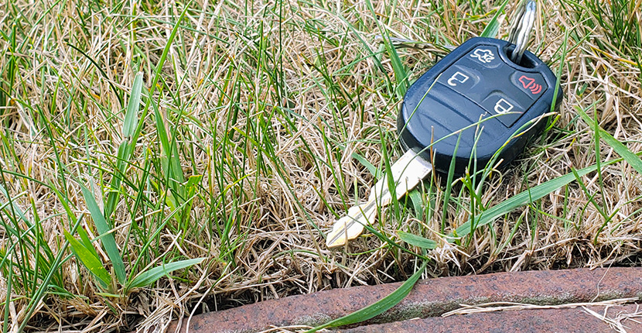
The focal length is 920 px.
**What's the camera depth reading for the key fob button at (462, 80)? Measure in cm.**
approx. 23.0 cm

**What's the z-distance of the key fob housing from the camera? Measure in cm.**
approx. 22.3 cm

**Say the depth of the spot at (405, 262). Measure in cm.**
approx. 21.0 cm

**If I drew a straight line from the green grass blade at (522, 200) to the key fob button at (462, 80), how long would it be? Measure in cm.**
approx. 3.6 cm

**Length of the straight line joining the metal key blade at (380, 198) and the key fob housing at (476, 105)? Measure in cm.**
approx. 3.6 cm

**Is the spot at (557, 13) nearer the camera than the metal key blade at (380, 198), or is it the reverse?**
the metal key blade at (380, 198)

